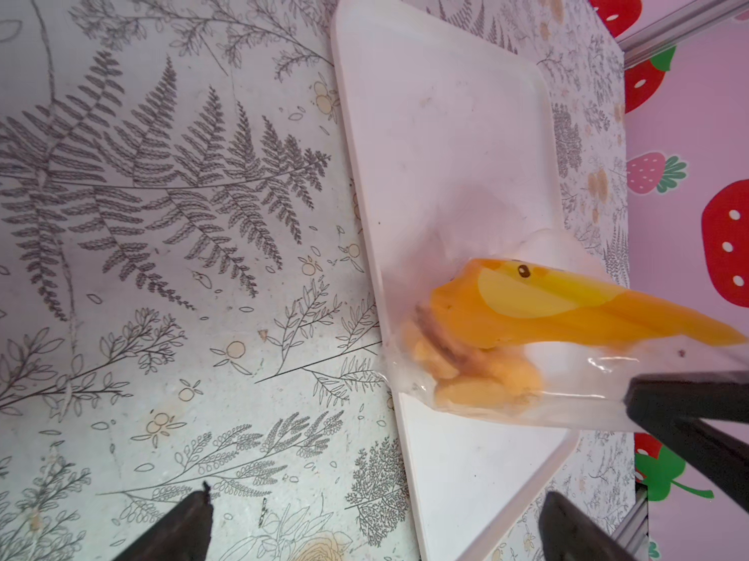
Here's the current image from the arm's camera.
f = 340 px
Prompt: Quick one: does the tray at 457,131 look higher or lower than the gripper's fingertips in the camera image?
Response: higher

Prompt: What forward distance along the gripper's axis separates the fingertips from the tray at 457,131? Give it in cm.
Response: 23.9

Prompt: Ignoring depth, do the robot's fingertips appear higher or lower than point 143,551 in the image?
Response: higher

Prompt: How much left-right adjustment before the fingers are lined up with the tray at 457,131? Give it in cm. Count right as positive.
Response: 6.2

